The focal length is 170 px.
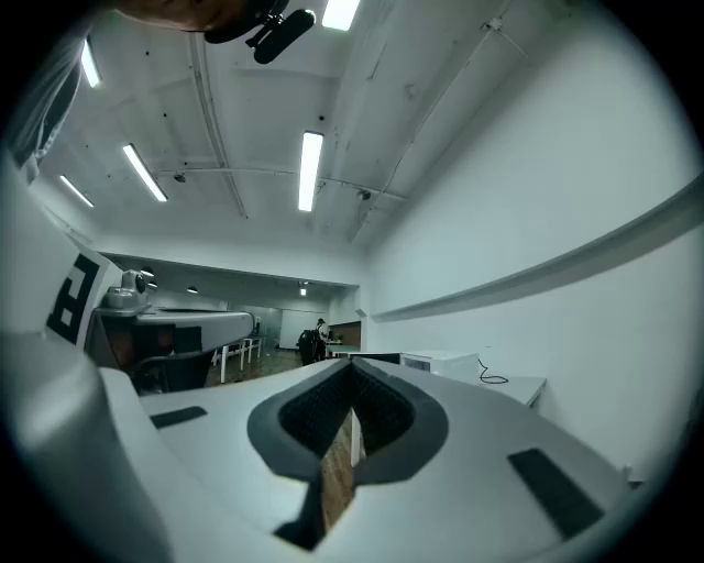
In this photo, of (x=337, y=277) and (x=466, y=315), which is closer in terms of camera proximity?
(x=466, y=315)

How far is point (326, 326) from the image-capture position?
5.028m

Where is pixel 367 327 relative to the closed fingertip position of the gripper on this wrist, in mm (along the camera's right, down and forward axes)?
(313, 895, 3033)

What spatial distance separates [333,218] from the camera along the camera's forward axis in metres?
3.178

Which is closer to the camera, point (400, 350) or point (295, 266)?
point (400, 350)

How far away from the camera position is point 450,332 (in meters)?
1.484

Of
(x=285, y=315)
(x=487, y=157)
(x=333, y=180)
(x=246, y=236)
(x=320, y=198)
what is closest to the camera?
(x=487, y=157)

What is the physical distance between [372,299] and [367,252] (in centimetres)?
113.3

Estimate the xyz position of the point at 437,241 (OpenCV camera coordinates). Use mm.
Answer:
(915, -401, 1647)

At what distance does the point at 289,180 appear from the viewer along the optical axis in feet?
7.569

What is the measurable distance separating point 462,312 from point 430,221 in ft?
3.499

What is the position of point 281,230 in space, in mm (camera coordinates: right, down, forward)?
(-1503, -1019, 3271)

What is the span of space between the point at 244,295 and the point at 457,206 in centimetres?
540.3

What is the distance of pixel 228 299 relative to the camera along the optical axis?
4.301m

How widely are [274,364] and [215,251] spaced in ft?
10.398

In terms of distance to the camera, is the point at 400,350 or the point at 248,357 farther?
the point at 248,357

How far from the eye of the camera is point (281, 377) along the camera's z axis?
7.6 centimetres

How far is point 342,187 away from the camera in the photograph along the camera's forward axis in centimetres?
239.7

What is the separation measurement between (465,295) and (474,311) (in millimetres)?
181

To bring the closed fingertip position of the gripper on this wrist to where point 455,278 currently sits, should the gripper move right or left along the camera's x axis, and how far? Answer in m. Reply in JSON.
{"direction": "right", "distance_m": 0.953}

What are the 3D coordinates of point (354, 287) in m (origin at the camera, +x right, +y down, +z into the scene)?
(0.055, 0.197, 3.587)

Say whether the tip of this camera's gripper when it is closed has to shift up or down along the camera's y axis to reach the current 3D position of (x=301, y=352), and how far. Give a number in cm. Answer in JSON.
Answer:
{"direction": "down", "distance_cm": 95.1}

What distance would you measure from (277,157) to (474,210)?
2.464 metres

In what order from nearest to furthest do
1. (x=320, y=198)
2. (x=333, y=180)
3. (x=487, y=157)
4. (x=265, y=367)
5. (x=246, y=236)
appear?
(x=487, y=157) < (x=333, y=180) < (x=320, y=198) < (x=246, y=236) < (x=265, y=367)

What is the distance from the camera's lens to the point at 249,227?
307.5cm

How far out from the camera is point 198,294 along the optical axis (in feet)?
13.531

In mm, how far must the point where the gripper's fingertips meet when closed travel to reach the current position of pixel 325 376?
25
